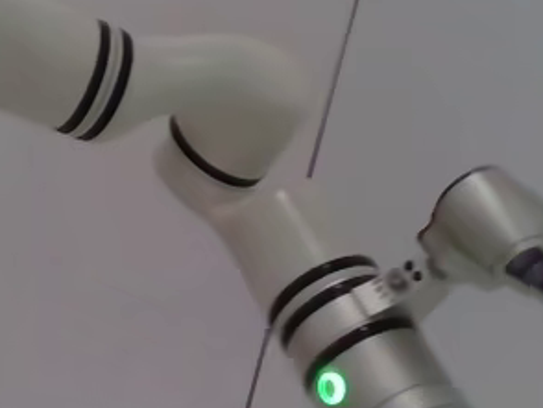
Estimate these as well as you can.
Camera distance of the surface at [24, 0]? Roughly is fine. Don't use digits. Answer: forty-three centimetres
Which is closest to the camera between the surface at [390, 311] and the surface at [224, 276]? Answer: the surface at [390, 311]
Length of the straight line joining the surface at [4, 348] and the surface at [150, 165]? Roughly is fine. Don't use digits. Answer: fifteen centimetres
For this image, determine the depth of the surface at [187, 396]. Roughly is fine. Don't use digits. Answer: seventy-five centimetres
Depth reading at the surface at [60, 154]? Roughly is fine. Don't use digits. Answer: seventy-two centimetres
